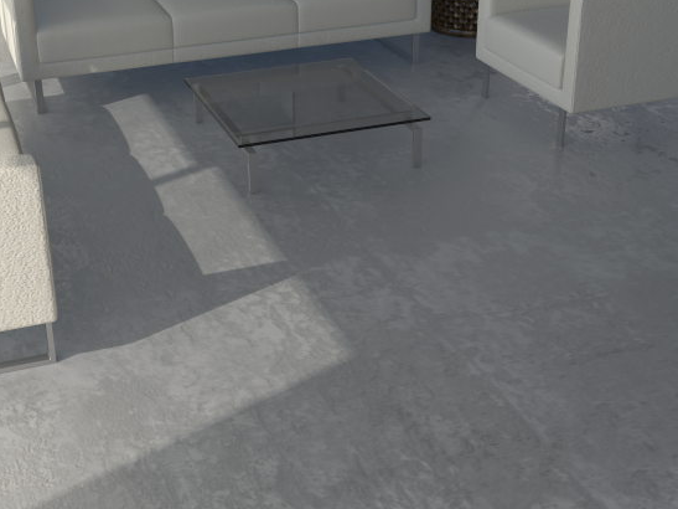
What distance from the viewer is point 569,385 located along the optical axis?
283cm

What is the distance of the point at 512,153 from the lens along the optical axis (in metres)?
4.18

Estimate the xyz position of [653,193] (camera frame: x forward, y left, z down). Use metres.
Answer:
(3.86, -1.08, -0.21)

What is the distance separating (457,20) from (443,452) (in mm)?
3510

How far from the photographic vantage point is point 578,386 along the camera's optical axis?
9.28 ft

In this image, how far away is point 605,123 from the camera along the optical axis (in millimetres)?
4453

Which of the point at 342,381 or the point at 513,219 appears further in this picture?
the point at 513,219

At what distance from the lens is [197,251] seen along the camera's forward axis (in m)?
3.47

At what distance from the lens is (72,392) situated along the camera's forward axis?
2783 millimetres

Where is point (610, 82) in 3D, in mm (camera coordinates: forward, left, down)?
(4105, -1003, -637)

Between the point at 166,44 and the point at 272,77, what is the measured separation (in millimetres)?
549

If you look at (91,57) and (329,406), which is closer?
(329,406)

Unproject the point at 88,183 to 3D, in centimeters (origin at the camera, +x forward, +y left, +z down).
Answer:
(394, 91, -26)

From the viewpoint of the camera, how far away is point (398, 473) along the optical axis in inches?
99.3

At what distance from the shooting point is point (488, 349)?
298cm

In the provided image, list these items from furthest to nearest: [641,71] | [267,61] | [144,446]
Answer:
1. [267,61]
2. [641,71]
3. [144,446]

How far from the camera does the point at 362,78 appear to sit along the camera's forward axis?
438 centimetres

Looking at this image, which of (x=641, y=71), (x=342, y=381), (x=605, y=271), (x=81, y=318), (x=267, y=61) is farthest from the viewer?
(x=267, y=61)

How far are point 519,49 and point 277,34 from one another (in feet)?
3.61

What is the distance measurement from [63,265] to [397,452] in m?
1.34

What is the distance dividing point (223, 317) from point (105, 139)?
4.87 ft

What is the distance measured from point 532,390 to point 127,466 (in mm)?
1018

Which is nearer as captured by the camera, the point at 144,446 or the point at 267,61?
the point at 144,446
